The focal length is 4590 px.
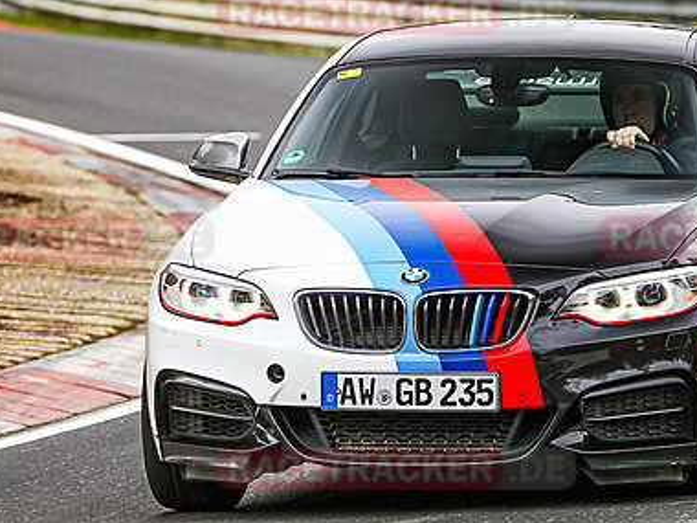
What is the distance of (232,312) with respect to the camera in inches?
596

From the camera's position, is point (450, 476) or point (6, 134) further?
point (6, 134)

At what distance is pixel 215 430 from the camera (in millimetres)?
15191

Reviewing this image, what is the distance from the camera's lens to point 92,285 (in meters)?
25.5

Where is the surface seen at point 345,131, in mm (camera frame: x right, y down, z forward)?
(-11, -504, 17754)

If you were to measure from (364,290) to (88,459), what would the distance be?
335 cm

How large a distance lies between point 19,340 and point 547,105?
560 cm

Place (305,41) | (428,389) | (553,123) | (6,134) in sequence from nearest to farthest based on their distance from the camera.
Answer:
(428,389), (553,123), (6,134), (305,41)

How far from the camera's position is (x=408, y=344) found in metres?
14.7

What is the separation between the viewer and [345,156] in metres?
17.5

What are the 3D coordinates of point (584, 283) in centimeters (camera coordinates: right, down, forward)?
(76, 7, 1481)

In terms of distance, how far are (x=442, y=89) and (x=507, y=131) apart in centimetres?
44

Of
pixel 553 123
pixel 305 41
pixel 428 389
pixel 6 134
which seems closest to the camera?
pixel 428 389

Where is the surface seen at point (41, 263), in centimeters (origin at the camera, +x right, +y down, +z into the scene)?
(-179, 1, 2679)

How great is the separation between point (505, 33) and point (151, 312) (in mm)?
3223

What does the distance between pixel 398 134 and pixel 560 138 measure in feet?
2.11

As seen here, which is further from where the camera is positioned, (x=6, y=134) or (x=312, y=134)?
(x=6, y=134)

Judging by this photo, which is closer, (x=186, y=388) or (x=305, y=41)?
(x=186, y=388)

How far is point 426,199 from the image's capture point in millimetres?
16077

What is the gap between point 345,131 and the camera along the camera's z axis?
58.2 ft

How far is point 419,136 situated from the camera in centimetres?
1750

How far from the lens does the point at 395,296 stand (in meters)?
14.8

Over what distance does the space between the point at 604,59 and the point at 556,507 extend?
9.54 feet
